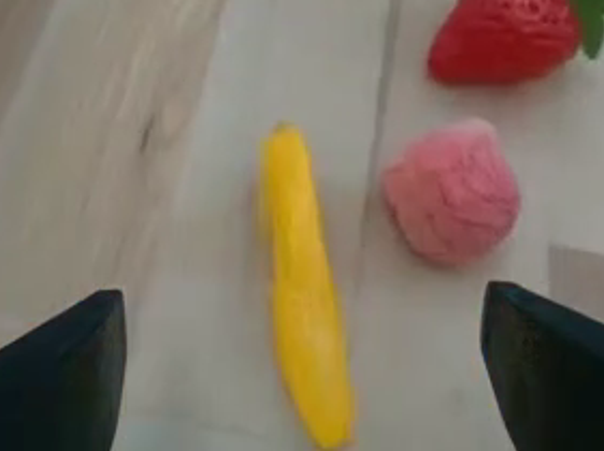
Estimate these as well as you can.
After exchanging the two side halves of this picture, would the right half contain the strawberry @ (521, 11)?
Answer: no
Which side of the small yellow pepper @ (304, 286), right or left from the camera's view, can a gripper come in from sideways with no risk of bumping the pink berry?
Answer: left
If the robot must leave behind whichever item appears nearer the bottom of the photo, which of the strawberry @ (521, 11) or the pink berry does it take?
Answer: the strawberry
Put a dot at the midpoint of the strawberry @ (521, 11) and the small yellow pepper @ (304, 286): is the small yellow pepper @ (304, 286) to the dot's left or right?
Answer: left
